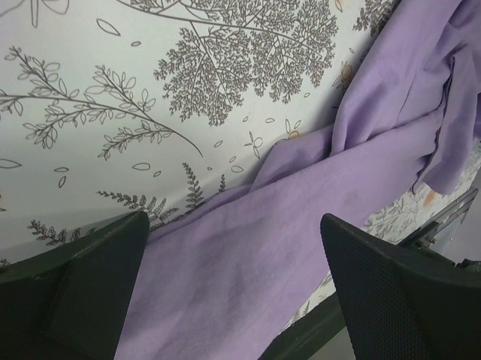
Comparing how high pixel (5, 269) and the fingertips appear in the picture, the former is lower.
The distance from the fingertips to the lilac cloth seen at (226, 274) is 5 centimeters.
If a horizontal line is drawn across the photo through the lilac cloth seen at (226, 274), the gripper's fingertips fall above it.
